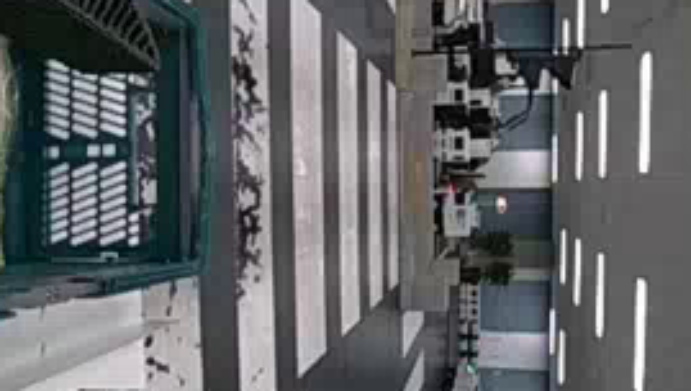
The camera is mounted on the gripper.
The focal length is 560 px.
Prompt: what depth is the spot at (191, 389) at
Use meters. Return JSON.
Response: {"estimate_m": 2.11}

Prompt: what depth is the spot at (271, 19) at
Use meters. Return JSON.
Response: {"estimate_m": 2.92}

Prompt: what depth is the spot at (337, 114) at
Use meters. Return JSON.
Response: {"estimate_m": 4.12}

Prompt: what depth is the crate @ (186, 168) at
Use meters. Return JSON.
Response: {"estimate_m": 0.43}

Prompt: what depth is the spot at (399, 379) at
Use meters. Return JSON.
Response: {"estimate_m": 6.56}

Prompt: what depth is the spot at (592, 39) at
Use meters. Return JSON.
Response: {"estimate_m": 8.97}

Prompt: The spot at (453, 191) and the spot at (217, 101): which one is nearer to the camera? Return JSON.
Response: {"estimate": "spot at (217, 101)"}

